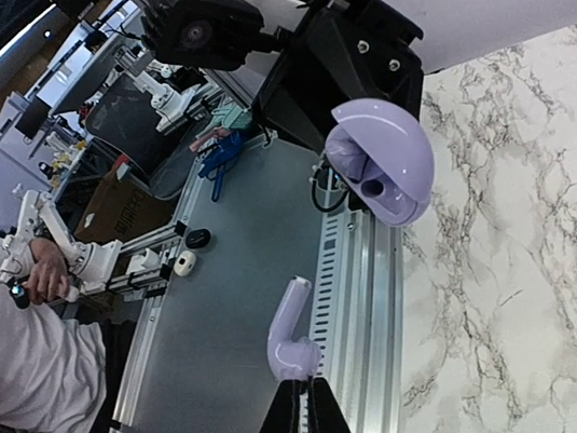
Which object, point (205, 216) or point (147, 102), has more distance to the camera?
point (147, 102)

Which is farther away in this picture, point (347, 335) or point (106, 147)?
point (106, 147)

I want to know how far point (363, 256) is from the camera. [centimetres]
46.9 cm

Please determine how far apart point (363, 256) and point (136, 46) are. [centimetres]
73.3 cm

